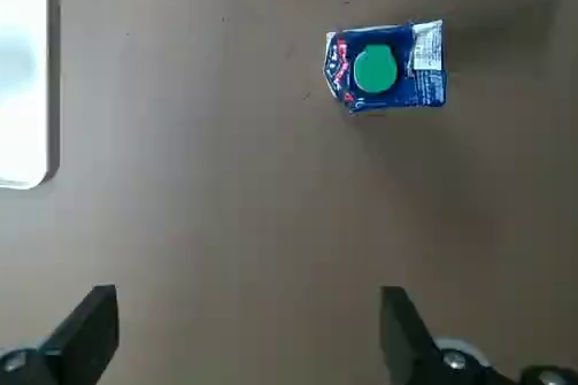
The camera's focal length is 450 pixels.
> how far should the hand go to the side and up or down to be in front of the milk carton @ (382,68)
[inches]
Right: 3.4 in, then up: 3.3 in.
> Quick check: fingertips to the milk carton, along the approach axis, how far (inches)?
~7.5 in.
